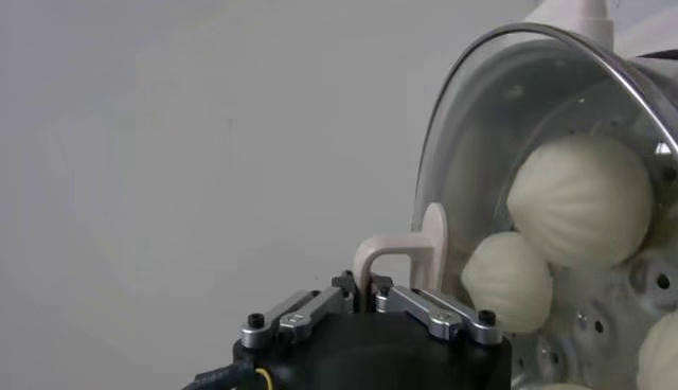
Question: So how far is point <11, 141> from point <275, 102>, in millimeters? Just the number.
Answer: 399

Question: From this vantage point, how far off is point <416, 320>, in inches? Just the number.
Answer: 6.8

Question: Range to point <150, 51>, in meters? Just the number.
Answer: 0.493

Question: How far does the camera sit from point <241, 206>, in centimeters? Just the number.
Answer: 52.2

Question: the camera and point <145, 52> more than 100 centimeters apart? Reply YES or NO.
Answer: NO

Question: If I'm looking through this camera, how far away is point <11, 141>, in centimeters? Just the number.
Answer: 51.2

